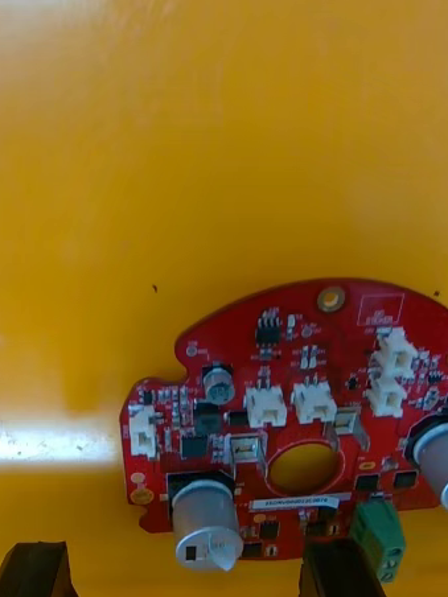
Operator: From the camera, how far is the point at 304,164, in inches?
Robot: about 4.5 in
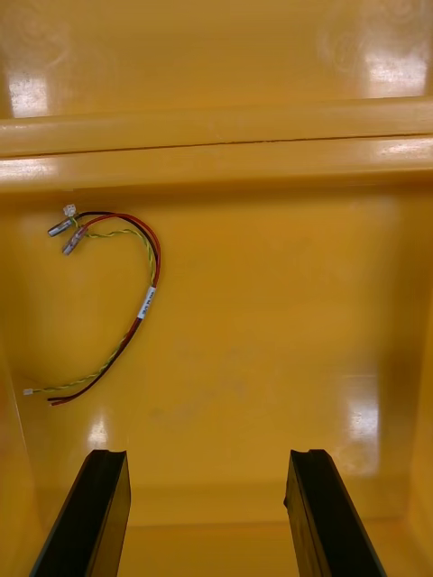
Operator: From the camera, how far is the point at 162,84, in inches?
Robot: about 8.2 in
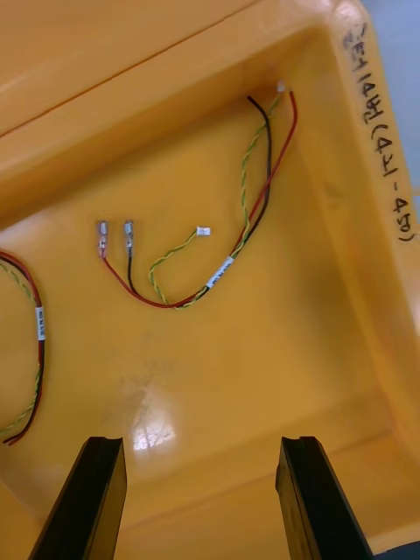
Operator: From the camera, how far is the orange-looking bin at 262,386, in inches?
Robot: about 10.0 in
